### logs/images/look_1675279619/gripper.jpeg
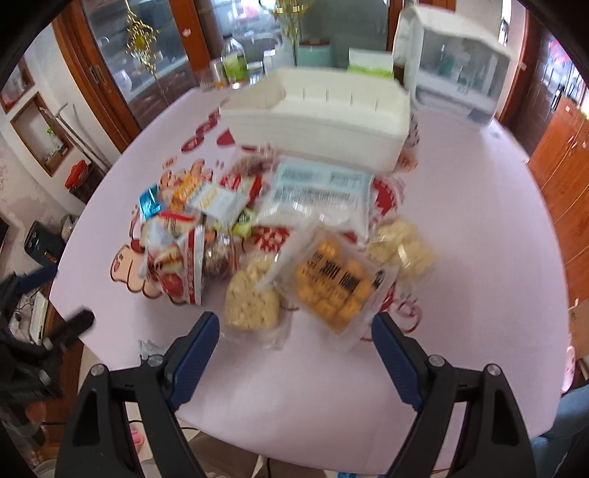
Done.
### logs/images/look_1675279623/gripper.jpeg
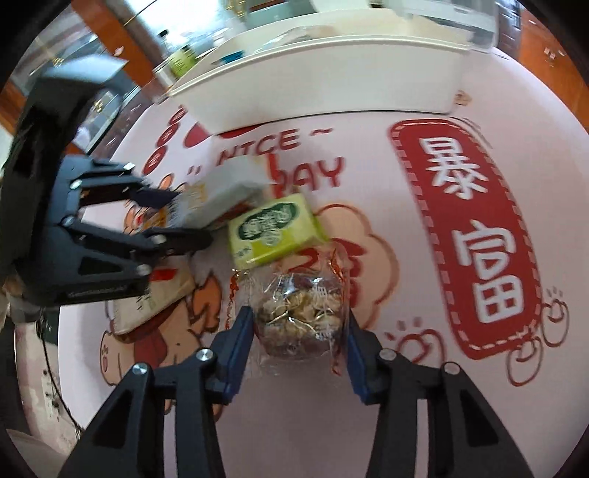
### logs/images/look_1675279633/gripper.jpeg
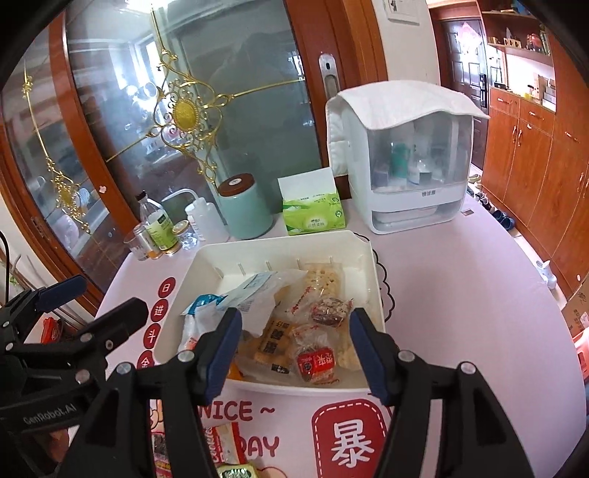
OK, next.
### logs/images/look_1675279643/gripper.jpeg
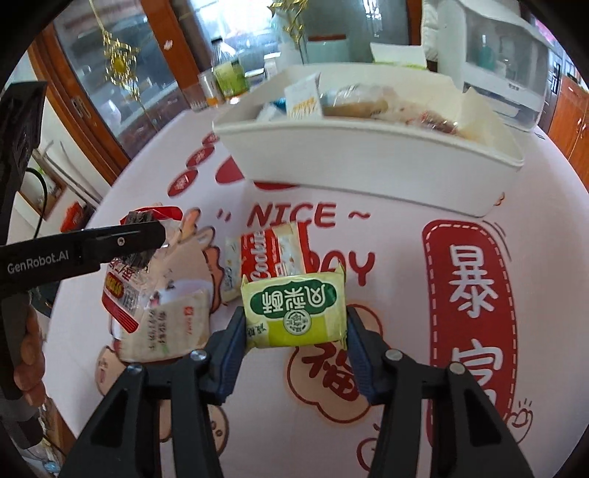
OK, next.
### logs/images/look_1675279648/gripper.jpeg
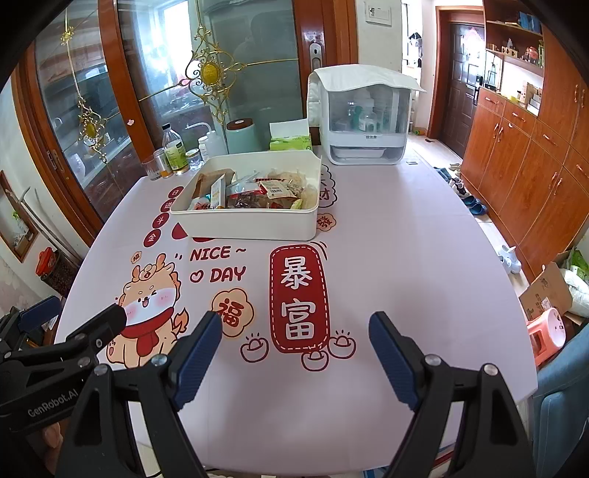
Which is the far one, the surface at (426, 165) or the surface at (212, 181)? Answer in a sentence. Of the two, the surface at (426, 165) and the surface at (212, 181), the farther is the surface at (426, 165).
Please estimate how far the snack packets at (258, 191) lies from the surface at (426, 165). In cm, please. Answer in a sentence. As the crow flies, the snack packets at (258, 191) to the surface at (426, 165) is 57.7 cm.
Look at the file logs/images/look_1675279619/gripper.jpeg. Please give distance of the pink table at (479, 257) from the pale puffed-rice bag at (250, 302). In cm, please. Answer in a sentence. In the real scene, the pink table at (479, 257) and the pale puffed-rice bag at (250, 302) are separated by 31.7 cm, point to point.
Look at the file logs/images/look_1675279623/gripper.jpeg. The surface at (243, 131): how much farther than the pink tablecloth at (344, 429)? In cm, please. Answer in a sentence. The front-to-back separation from the pink tablecloth at (344, 429) back to the surface at (243, 131) is 13.1 cm.
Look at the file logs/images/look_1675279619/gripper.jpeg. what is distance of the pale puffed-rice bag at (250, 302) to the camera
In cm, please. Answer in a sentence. The z-distance from the camera to the pale puffed-rice bag at (250, 302) is 22.6 cm.
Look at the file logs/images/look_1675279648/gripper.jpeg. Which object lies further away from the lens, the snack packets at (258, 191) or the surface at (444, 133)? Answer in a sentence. Of the snack packets at (258, 191) and the surface at (444, 133), the camera is farther from the surface at (444, 133).
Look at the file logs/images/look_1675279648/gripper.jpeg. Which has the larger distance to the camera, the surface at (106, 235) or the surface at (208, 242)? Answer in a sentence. As for the surface at (106, 235) and the surface at (208, 242), the farther away is the surface at (106, 235).
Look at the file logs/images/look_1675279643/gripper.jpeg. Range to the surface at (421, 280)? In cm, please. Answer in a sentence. From where the picture was taken, the surface at (421, 280) is about 16.6 cm away.
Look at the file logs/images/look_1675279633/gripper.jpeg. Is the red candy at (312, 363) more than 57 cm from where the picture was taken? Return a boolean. False
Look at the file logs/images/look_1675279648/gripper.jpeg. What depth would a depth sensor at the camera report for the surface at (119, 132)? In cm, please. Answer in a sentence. The depth of the surface at (119, 132) is 129.1 cm.
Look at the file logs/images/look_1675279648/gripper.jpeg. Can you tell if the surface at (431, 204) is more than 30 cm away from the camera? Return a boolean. True
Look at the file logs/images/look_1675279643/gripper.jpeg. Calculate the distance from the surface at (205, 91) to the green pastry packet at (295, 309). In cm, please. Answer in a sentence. Measured point to point, the surface at (205, 91) and the green pastry packet at (295, 309) are 63.0 cm apart.
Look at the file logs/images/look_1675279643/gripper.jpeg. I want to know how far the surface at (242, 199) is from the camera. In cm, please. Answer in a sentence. The camera sees the surface at (242, 199) at a depth of 25.8 cm.
